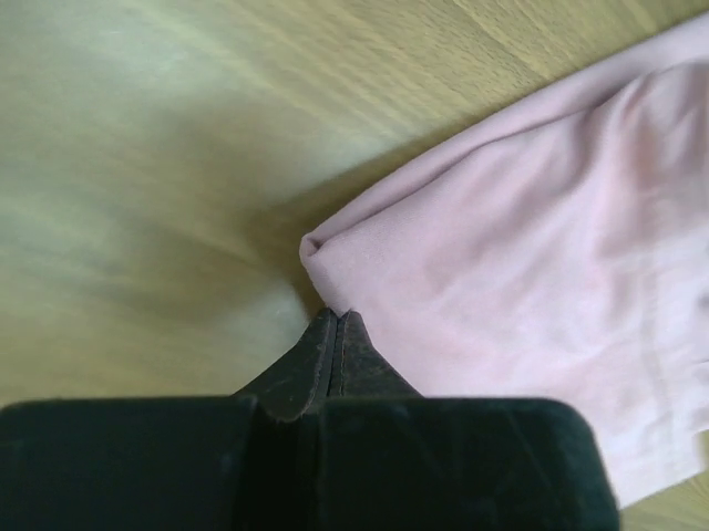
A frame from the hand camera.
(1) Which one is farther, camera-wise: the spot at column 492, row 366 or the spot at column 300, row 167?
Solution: spot at column 492, row 366
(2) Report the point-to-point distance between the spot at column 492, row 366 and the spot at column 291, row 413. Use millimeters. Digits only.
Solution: 176
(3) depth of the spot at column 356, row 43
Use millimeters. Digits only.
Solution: 161
